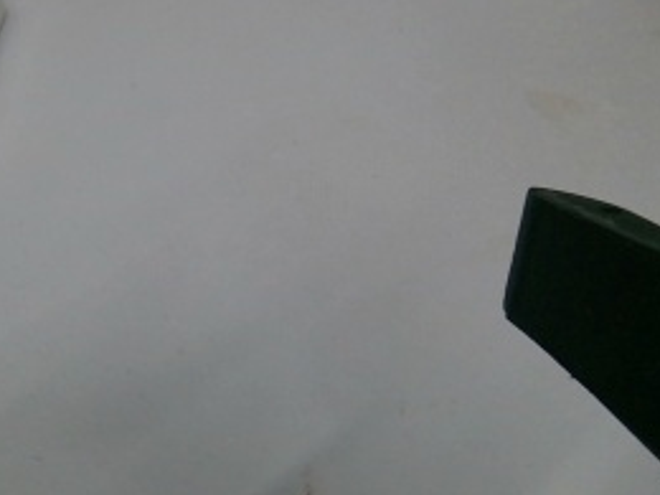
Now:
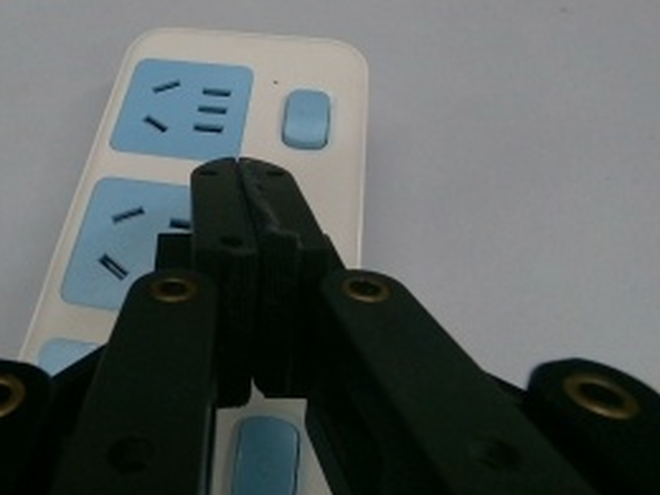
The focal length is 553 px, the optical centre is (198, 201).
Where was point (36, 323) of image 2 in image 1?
out of view
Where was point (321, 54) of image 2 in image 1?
out of view
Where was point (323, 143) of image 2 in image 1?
out of view
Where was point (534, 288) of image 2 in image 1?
[81, 57]
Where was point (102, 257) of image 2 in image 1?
out of view
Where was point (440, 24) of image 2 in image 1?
out of view
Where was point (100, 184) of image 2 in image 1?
out of view
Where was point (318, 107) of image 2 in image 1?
out of view
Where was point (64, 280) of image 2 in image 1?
out of view
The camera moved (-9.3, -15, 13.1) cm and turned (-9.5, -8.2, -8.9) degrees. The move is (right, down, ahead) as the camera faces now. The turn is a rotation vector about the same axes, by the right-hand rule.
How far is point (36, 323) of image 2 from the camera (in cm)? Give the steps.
Match in image 1: out of view, so can't triangulate
Depth by eye ≈ 12.0 cm
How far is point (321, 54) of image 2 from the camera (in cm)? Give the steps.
Match in image 1: out of view, so can't triangulate
Depth by eye ≈ 15.5 cm
